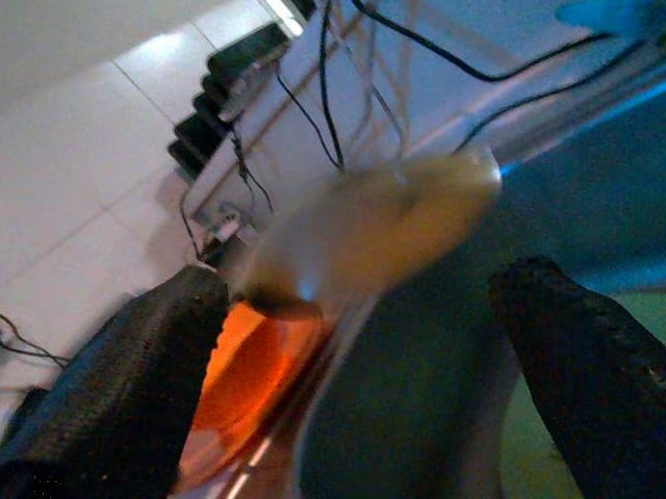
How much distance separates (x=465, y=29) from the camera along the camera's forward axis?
0.406 meters

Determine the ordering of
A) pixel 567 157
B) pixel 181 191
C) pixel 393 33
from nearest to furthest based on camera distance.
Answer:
1. pixel 567 157
2. pixel 393 33
3. pixel 181 191

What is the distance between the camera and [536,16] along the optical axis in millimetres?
370

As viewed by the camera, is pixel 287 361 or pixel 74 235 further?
pixel 74 235

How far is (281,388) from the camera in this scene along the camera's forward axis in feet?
1.182

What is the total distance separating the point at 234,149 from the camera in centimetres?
70.3

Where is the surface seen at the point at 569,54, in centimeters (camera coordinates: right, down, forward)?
(20.9, -16.8, 37.3)

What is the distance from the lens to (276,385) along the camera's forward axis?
0.373 m

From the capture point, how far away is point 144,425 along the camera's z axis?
0.065m

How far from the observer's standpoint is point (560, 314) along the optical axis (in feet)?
0.253

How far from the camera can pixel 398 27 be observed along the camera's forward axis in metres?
0.403

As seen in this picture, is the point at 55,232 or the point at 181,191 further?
the point at 181,191

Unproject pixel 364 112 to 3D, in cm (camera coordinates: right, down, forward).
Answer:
(3.6, -16.4, 53.2)

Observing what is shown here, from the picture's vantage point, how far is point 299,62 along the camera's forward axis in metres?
0.521

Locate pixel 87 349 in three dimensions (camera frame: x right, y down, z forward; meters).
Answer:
(-0.040, 0.017, 0.067)

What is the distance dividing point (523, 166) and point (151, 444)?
380 millimetres

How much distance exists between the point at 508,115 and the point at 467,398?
29.1cm

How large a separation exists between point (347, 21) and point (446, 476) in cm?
45.5

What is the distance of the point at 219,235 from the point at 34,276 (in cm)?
35.5

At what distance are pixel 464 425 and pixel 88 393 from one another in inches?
14.68

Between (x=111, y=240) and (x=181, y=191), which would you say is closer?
(x=111, y=240)

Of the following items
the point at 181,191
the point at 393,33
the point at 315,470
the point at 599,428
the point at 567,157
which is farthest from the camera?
the point at 181,191
